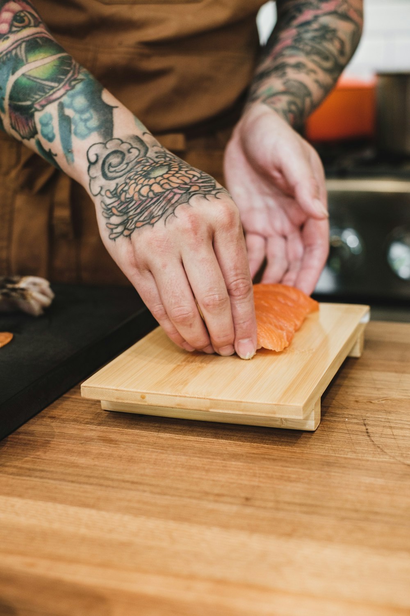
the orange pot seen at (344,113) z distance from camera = 117 cm.
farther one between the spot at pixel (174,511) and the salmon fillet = The salmon fillet.
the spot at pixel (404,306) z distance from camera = 97 cm.
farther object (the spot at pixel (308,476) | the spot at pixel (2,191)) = The spot at pixel (2,191).
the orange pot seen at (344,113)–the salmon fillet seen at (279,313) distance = 65 cm.
